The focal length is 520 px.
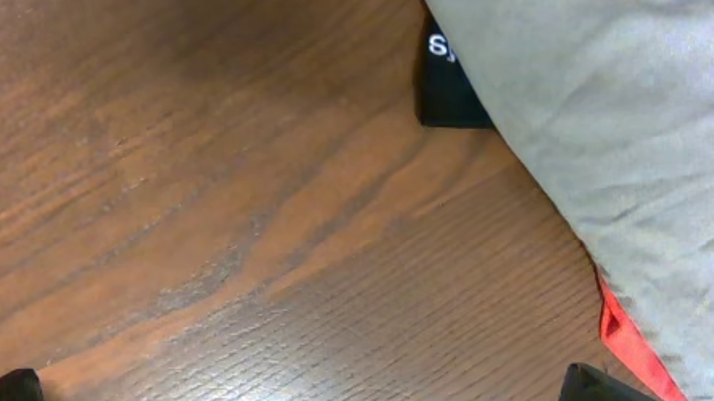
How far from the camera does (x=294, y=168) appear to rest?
22.9 centimetres

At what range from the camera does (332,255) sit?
231mm

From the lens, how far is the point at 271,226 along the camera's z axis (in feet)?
0.744

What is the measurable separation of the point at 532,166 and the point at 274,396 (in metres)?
0.149

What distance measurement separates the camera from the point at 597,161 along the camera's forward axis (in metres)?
0.229

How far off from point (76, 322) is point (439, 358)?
0.161 m

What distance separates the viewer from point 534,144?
0.229 metres

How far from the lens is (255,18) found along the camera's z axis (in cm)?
22.7

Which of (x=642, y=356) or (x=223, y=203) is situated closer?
(x=223, y=203)

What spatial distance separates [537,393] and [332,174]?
13.6 cm

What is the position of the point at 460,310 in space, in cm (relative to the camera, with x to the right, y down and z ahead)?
(4.5, 4.9, 23.9)

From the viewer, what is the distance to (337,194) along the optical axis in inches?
9.11

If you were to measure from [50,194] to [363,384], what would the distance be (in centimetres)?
16.1

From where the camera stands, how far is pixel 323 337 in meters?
0.229

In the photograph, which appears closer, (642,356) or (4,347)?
(4,347)

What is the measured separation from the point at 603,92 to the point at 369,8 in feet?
0.338

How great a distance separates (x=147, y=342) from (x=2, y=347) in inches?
2.49

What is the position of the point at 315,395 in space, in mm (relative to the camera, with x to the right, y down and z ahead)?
(-19, 86, 228)

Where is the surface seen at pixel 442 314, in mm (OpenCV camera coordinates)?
(37, 51, 238)

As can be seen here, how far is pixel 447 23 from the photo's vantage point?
22.8 centimetres
